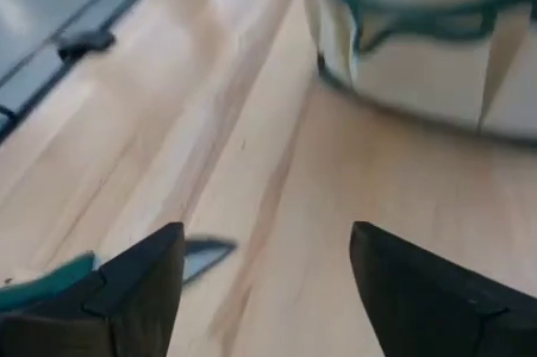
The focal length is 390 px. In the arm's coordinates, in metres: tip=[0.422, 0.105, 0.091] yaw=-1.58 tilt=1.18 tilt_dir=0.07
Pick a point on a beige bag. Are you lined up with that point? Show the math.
Beige bag: pixel (457, 37)
Spot straight below the gripper: (290, 353)
Offset right in the picture ≈ 0.099 m
Offset up in the picture ≈ 0.114 m
Picture right, in the arm's axes = (cos(yaw), sin(yaw)) = (cos(-1.58), sin(-1.58)) = (-0.009, -1.000)
Picture up, in the arm's axes = (-sin(yaw), cos(yaw)) = (1.000, -0.009)
Move = offset right × picture right + offset up × picture up = 0.099 × (-0.009, -1.000) + 0.114 × (1.000, -0.009) = (0.113, -0.100) m
New position = tip + move = (0.422, 0.105) + (0.113, -0.100) = (0.535, 0.005) m
Length of the move = √(0.113² + (-0.100)²) = 0.151 m
Lined up (within 0.02 m)? 0.151 ≥ 0.02, so no
